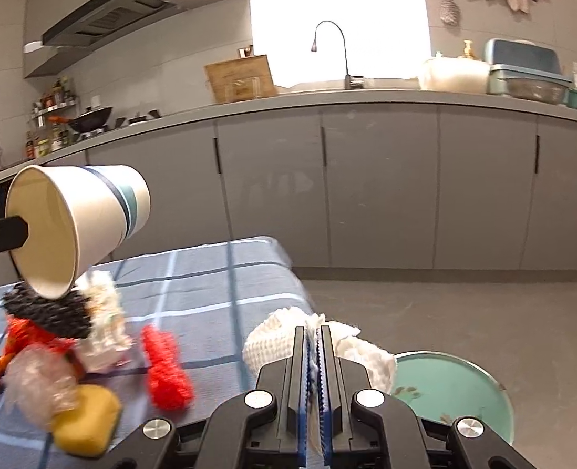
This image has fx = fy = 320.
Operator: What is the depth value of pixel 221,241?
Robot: 143.0 cm.
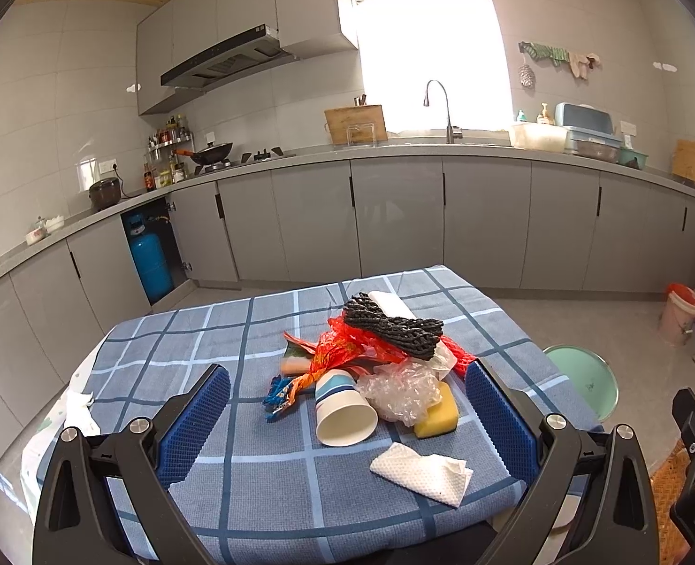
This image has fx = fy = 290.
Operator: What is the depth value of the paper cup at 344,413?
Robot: 29.5 cm.
